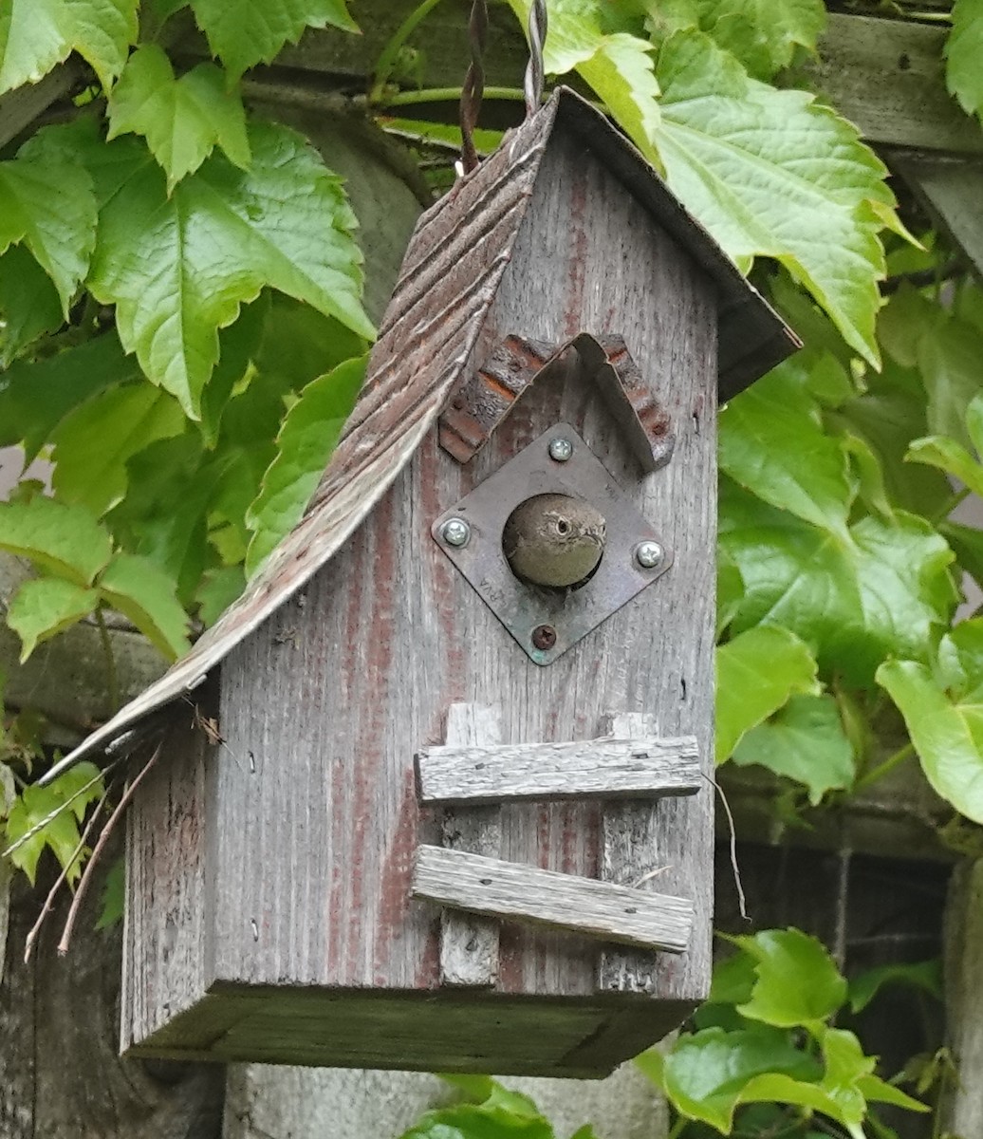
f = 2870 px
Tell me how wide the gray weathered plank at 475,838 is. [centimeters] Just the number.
1.5
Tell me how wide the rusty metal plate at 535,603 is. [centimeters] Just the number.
5.5
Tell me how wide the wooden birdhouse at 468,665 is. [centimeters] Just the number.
14.1
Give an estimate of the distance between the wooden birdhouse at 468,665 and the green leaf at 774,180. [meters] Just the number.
0.269
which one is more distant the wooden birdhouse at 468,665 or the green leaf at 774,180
green leaf
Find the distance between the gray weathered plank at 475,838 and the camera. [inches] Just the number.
31.9
